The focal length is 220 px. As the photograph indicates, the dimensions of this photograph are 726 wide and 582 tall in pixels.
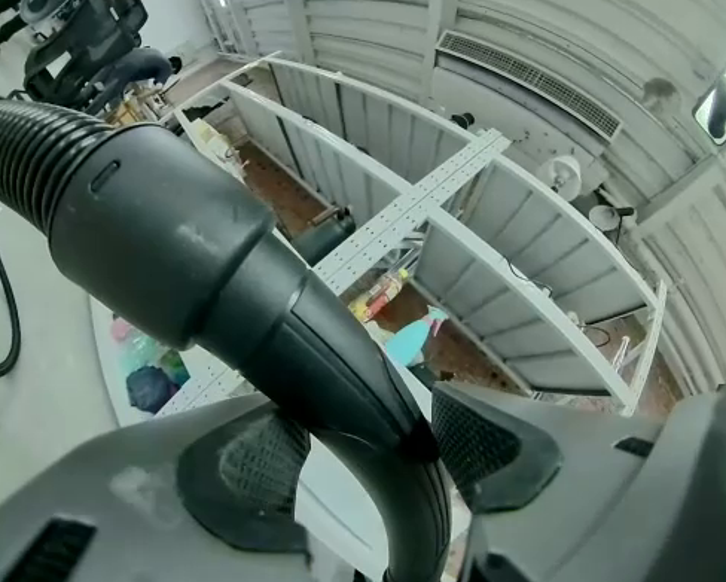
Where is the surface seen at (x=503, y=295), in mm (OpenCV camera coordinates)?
(462, 19, 672)

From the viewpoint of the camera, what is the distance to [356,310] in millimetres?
618

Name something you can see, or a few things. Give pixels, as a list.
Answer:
- handle [207,261]
- hose [15,307]

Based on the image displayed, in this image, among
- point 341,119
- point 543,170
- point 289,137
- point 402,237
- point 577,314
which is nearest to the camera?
point 402,237

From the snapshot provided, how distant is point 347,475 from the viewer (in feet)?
1.54

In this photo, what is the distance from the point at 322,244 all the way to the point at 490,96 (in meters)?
1.47

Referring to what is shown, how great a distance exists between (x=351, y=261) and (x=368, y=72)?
8.606ft

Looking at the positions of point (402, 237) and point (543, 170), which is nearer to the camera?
point (402, 237)

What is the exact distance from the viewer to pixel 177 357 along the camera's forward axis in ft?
2.98

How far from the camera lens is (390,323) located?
1193mm

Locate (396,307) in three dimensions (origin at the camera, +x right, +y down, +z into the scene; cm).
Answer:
(18.1, 9.0, 121.2)

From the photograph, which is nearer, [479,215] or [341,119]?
[479,215]

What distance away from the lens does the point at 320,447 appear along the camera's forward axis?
0.49 meters

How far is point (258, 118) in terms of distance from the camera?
3.892 feet

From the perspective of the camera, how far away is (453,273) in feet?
2.79

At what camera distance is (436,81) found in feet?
3.93

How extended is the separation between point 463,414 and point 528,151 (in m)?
1.74

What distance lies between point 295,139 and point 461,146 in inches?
34.59
